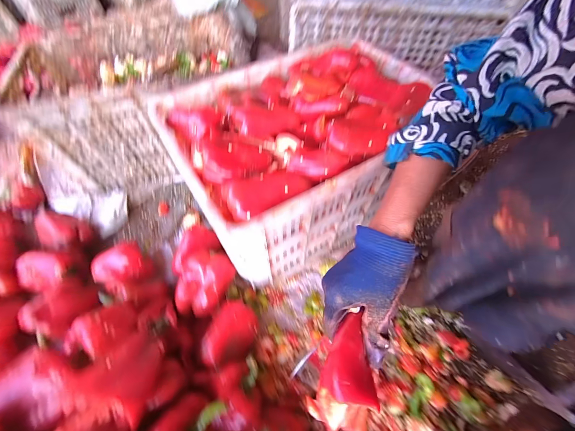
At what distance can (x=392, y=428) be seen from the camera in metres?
0.41

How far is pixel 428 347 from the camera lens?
1.591 feet

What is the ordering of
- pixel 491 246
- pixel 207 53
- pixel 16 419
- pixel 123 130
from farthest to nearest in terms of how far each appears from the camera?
pixel 207 53 → pixel 123 130 → pixel 16 419 → pixel 491 246

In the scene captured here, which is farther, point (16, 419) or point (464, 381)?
point (464, 381)

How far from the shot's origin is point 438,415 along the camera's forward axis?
1.410ft

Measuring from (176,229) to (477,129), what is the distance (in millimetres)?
628

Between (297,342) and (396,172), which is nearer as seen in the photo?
(396,172)

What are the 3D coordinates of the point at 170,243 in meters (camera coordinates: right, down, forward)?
(-0.291, 0.069, 0.614)

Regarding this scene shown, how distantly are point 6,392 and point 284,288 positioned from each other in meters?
0.44

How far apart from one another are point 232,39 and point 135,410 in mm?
786

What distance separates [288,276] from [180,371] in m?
0.27

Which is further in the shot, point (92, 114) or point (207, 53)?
point (207, 53)

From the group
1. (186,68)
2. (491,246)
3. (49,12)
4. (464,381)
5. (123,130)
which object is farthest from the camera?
(49,12)

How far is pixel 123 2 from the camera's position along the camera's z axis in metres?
1.47

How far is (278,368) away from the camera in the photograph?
0.48 m

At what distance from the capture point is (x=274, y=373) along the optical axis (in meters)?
0.47

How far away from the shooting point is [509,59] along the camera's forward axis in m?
0.22

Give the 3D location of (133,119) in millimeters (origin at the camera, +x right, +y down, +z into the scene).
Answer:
(-354, -221, 571)

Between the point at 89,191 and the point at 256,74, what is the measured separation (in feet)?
1.76

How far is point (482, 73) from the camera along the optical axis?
227 millimetres

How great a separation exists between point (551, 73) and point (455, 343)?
48.2cm

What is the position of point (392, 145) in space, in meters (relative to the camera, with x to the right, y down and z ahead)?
(0.129, -0.086, 0.306)

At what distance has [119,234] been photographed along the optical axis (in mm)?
644
